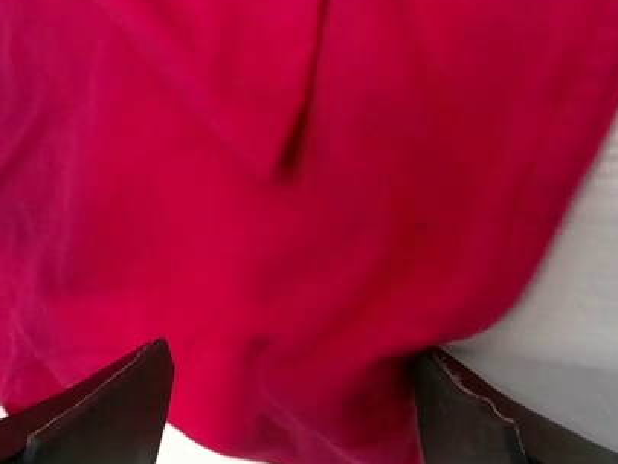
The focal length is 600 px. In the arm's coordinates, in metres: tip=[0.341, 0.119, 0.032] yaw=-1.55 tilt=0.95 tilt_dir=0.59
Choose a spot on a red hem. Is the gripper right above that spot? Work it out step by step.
Red hem: pixel (287, 422)
Going straight down, the gripper lands at: (312, 353)
Error right in the picture: about -0.007 m
Error up in the picture: about -0.020 m
Picture right, in the arm's axes = (cos(yaw), sin(yaw)) = (cos(-1.55), sin(-1.55)) = (0.021, -1.000)
Picture up, in the arm's axes = (-sin(yaw), cos(yaw)) = (1.000, 0.021)
Move = error right * picture right + error up * picture up = -0.007 * (0.021, -1.000) + (-0.020) * (1.000, 0.021) = (-0.020, 0.007) m
Target = tip + move = (0.341, 0.119) + (-0.020, 0.007) = (0.321, 0.126) m
Distance to move = sqrt((-0.020)^2 + 0.007^2) = 0.021 m
Lined up (within 0.02 m)? 0.021 >= 0.02, so no
